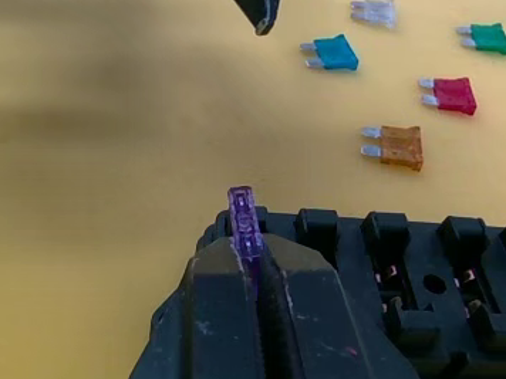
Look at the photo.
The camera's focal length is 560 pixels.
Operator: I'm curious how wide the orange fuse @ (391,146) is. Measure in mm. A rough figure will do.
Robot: ~18 millimetres
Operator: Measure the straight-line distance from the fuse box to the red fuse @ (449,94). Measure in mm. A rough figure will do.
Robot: ~101 millimetres
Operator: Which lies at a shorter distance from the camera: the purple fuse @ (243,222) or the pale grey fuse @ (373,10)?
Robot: the purple fuse
